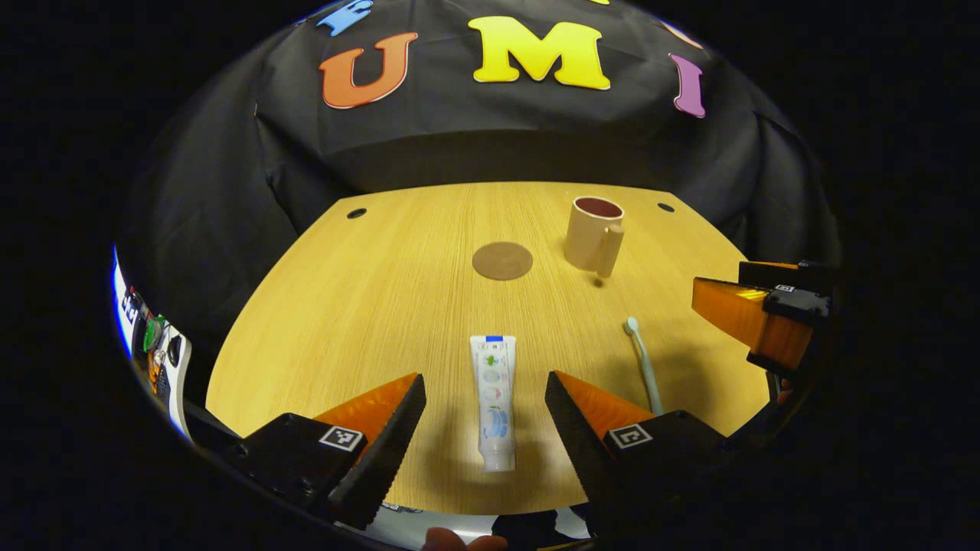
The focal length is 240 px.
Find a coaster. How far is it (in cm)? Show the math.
Location: (503, 259)
Edges: (472, 260), (532, 260)
Size in pixels = 532 − 472 = 60 px
True size ≈ 8.3 cm
Depth = focal length × true size ÷ size in pixels = 240 × 8.3 ÷ 60 = 33.2 cm
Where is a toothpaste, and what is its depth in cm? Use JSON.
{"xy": [494, 401], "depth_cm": 17.4}
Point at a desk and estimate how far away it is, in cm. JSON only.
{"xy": [368, 291], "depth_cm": 29.6}
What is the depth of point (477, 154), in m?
0.53
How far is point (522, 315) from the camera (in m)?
0.26
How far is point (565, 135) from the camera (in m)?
0.49
